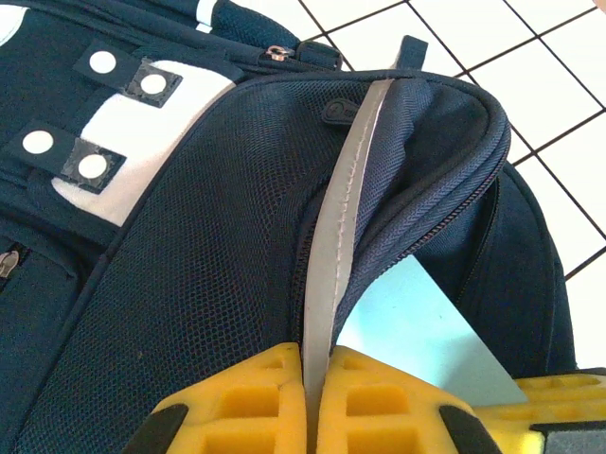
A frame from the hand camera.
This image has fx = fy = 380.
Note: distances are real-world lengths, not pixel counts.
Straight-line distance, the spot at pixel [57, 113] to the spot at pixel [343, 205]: 19.9cm.
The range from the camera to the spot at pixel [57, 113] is 21.1cm.
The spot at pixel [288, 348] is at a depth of 8.7cm.
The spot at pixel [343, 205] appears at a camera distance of 9.5cm.
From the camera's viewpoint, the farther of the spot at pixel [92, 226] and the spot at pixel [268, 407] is the spot at pixel [92, 226].
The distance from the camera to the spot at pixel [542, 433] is 9.7cm.
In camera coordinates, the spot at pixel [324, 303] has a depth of 8.4cm.
